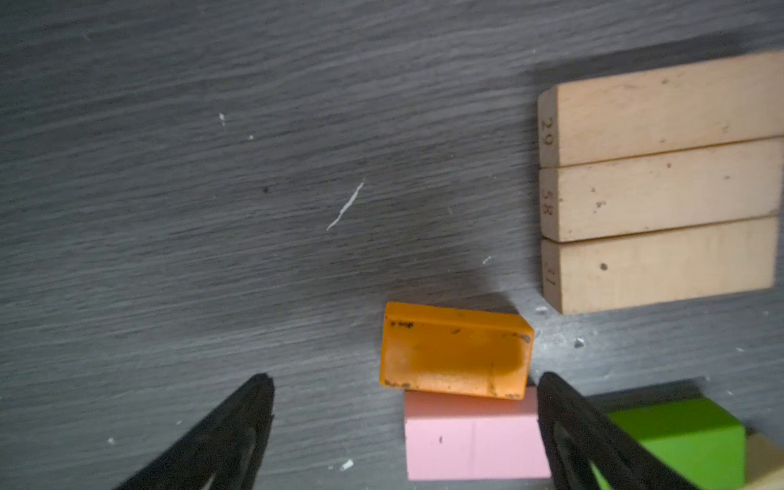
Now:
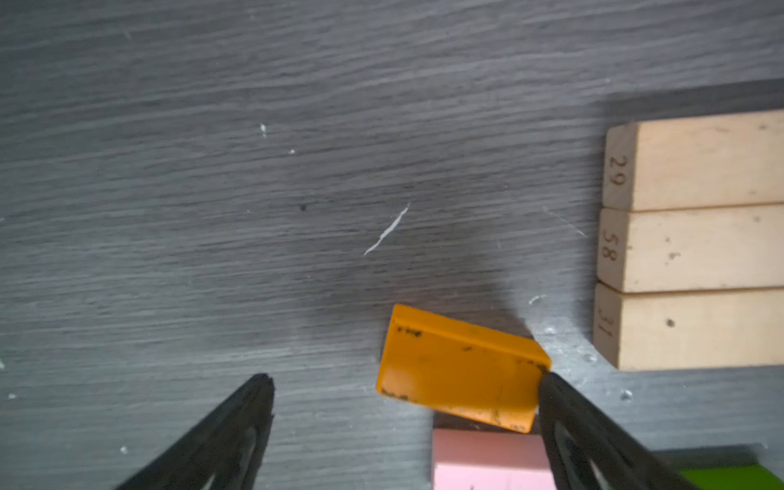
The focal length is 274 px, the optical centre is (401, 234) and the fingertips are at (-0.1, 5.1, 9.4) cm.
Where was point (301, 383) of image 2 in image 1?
[277, 358]
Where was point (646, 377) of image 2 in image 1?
[594, 324]
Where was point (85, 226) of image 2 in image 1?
[58, 223]
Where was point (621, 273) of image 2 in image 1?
[556, 225]
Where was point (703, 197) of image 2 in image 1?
[620, 148]
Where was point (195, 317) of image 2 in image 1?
[171, 303]
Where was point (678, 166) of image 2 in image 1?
[595, 122]
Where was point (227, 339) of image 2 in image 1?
[203, 323]
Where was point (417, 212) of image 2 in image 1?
[372, 186]
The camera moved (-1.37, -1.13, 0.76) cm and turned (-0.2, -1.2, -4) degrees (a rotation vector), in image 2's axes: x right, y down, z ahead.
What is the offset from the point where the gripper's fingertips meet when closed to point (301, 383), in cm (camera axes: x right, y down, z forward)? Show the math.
In image 1: (277, 358)
Lens distortion: small
Corrected for the turn = (277, 358) rotated by (0.2, 1.2, 4) degrees = (276, 347)
Parallax in y = 347 − 383 = -36 px
Pixels from centre = 347 − 234 = 113 px
Depth = (focal length × move down − pixels from centre × move ahead) / parallax = (274 × (-1.13) − 113 × 0.76) / (-36) = (-309.62 − 85.88) / (-36) = -395.5 / (-36) = 11.0 cm
Right of the camera ≈ -4.0 cm
Down from the camera ≈ 5.6 cm
From the fingertips = (right, down, depth) − fingertips = (-4.0, 5.6, 11.0) − (-0.1, 5.1, 9.4) = (-3.9, 0.5, 1.6) cm
Between the fingers? maybe
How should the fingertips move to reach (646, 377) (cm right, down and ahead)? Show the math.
In image 1: (594, 324)
Lens distortion: small
Corrected for the turn = (594, 324) rotated by (0.2, 1.2, 4) degrees = (596, 338)
Parallax in x = 596 − 646 = -50 px
Pixels from centre = 596 − 401 = 195 px
Depth = (focal length × move right − pixels from centre × move ahead) / parallax = (274 × (-1.37) − 195 × 0.76) / (-50) = (-375.38 − 148.2) / (-50) = -523.58 / (-50) = 10.5 cm
Right of the camera ≈ 9.4 cm
Down from the camera ≈ 5.1 cm
From the fingertips = (right, down, depth) − fingertips = (9.4, 5.1, 10.5) − (-0.1, 5.1, 9.4) = (9.5, 0.0, 1.1) cm
Between the fingers? no
